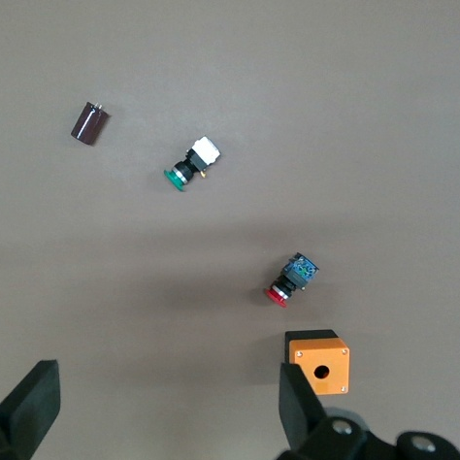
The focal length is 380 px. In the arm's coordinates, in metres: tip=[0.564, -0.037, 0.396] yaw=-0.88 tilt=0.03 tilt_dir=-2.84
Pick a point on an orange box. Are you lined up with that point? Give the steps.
Orange box: at (318, 362)
Spot straight below the gripper: (190, 235)
Offset right in the image ≈ 0.180 m
Offset up in the image ≈ -0.176 m
Image right, in the arm's axes = (cos(yaw), sin(yaw)) = (cos(-0.88), sin(-0.88)) = (0.637, -0.771)
Image up, in the arm's axes = (-sin(yaw), cos(yaw)) = (0.771, 0.637)
Move = offset right * image right + offset up * image up = 0.180 * (0.637, -0.771) + (-0.176) * (0.771, 0.637) = (-0.021, -0.251) m
New position = tip + move = (0.564, -0.037) + (-0.021, -0.251) = (0.543, -0.288) m
Length of the move = sqrt((-0.021)^2 + (-0.251)^2) = 0.252 m
Lined up (within 0.02 m)? 0.252 >= 0.02, so no
